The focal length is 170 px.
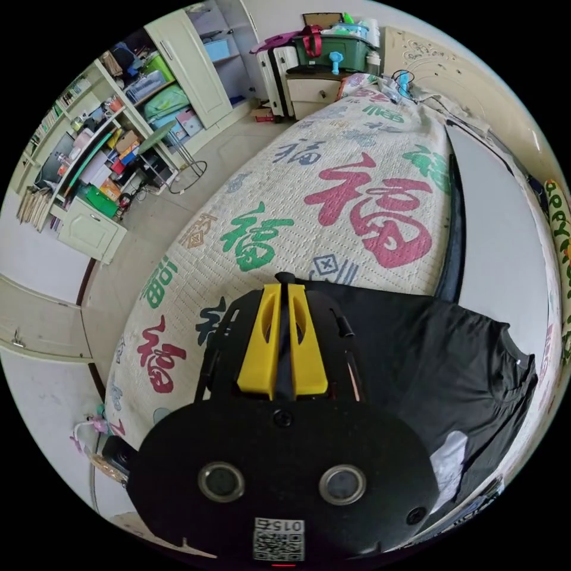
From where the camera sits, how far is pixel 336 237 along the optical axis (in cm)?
32.3

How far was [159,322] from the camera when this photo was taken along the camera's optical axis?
14.30 inches

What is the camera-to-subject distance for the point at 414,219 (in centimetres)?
29.7

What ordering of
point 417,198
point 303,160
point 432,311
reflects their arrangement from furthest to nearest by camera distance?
point 303,160 → point 417,198 → point 432,311

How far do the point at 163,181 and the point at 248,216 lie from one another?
2.393m

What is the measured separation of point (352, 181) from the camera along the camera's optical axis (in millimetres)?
355

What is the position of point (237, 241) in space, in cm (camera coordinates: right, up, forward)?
(-11.2, 11.6, 37.1)

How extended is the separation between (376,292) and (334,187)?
27.5cm

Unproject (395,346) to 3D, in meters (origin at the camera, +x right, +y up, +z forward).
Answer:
(0.192, -0.096, 0.246)

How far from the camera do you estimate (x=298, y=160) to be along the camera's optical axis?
16.15 inches

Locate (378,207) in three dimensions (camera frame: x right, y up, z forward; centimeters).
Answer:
(21.5, 19.2, 32.2)

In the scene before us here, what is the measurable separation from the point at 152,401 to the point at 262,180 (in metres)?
0.687

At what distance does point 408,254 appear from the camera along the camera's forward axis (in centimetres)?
28.3

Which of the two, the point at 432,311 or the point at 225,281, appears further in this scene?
the point at 225,281

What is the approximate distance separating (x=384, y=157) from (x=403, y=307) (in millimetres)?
453

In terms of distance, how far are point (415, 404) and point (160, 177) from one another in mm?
2911

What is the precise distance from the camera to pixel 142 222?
1678 mm

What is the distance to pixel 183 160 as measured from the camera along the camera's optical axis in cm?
171.8

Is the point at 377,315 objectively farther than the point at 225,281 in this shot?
No

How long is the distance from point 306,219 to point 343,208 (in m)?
0.089

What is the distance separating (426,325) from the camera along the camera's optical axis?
23.6cm

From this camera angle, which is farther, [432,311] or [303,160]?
[303,160]

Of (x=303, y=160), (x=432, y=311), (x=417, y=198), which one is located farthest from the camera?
(x=303, y=160)
